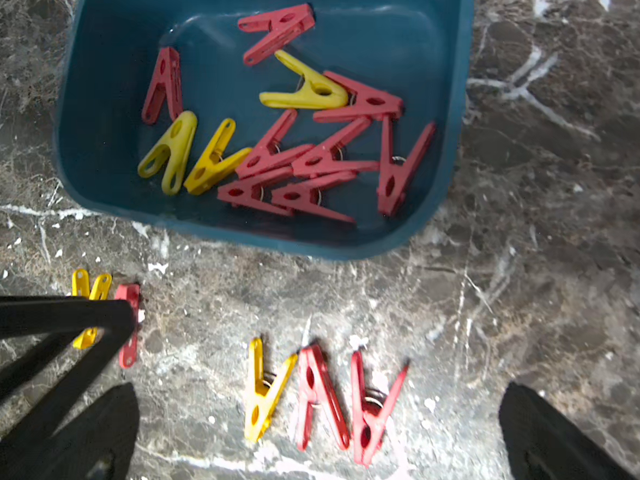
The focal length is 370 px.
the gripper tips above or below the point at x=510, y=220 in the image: below
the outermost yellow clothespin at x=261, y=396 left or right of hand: left
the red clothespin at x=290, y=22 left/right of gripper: left
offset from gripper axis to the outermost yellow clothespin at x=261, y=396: left by 3.5 cm, down by 12.2 cm
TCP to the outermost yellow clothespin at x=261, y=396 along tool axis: 8.9 cm
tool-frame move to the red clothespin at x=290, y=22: left by 1.9 cm, up by 7.2 cm, forward by 20.5 cm
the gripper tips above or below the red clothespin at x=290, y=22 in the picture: below
